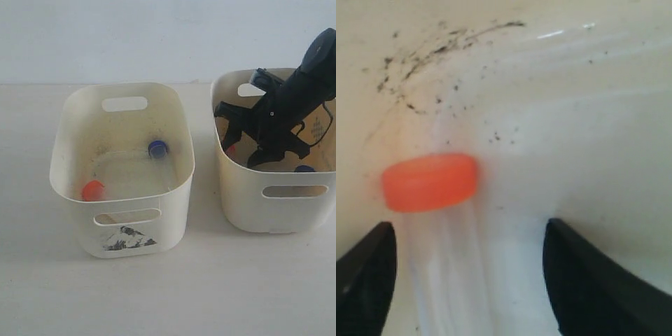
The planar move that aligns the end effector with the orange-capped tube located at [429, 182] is 1.2 cm left and 2.6 cm up.
